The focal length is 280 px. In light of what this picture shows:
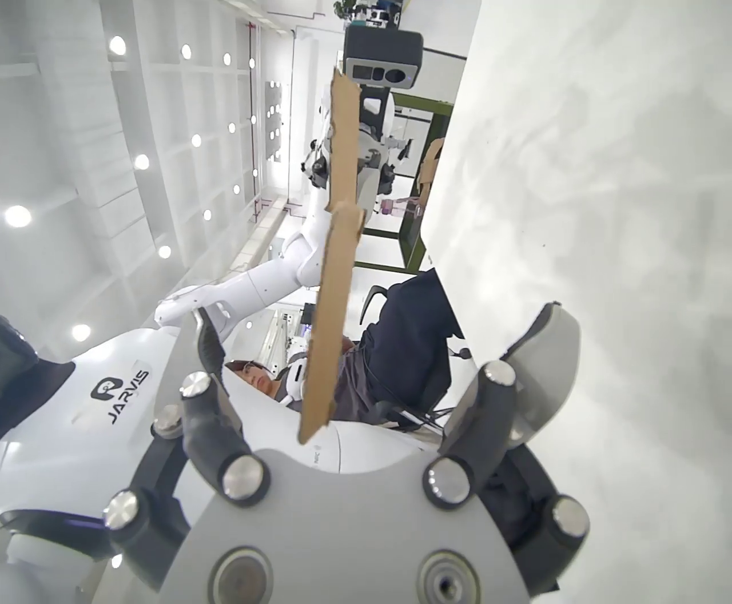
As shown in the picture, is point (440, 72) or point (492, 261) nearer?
point (492, 261)

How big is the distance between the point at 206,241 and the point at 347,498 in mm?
6767

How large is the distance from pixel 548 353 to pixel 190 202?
643.2 centimetres

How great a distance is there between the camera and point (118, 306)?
4.090 metres

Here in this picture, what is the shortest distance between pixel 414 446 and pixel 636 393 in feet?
1.386

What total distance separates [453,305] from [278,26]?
788.2cm

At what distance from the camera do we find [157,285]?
481.8 centimetres

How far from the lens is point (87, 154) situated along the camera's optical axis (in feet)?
11.533

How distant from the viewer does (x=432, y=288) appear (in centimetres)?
74.6

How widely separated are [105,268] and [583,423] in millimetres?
5543

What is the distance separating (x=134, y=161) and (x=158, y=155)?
393 mm

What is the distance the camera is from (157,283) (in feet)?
15.802

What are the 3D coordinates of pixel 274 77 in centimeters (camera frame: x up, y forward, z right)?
(497.6, 618.6, -183.1)

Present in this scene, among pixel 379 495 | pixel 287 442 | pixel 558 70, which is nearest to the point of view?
pixel 379 495

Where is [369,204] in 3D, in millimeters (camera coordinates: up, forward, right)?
(82, 262, 15)

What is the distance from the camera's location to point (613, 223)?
7.50 inches

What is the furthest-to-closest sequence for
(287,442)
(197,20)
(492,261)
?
(197,20), (287,442), (492,261)

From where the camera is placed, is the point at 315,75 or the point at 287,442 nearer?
the point at 287,442

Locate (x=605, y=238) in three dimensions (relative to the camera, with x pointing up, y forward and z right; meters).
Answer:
(0.039, 0.197, 0.198)

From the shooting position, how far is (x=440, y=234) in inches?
21.42

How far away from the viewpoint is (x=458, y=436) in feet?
0.213

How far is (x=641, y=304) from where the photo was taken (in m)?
0.166

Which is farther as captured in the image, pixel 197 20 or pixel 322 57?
pixel 322 57
